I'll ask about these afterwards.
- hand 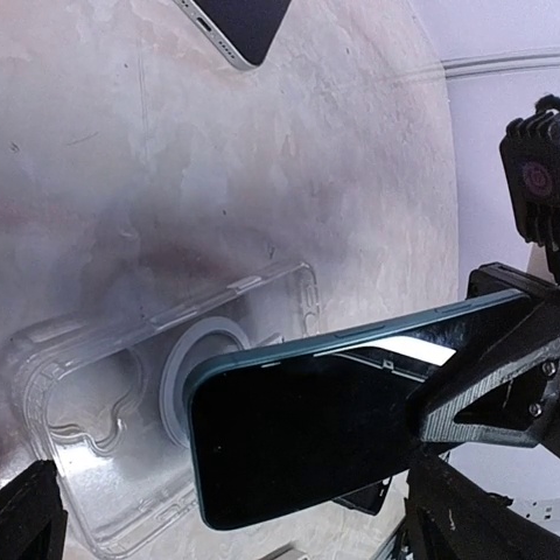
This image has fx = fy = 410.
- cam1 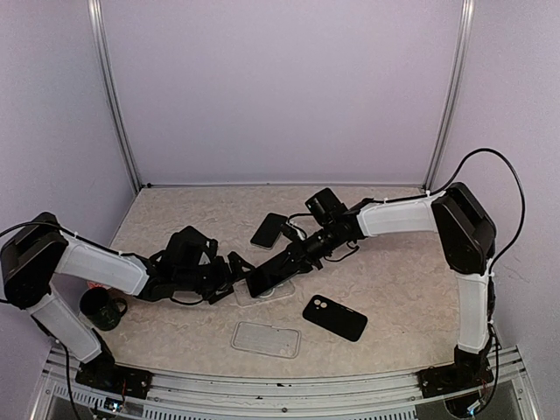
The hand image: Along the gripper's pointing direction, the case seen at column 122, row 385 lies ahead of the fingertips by 4 centimetres.
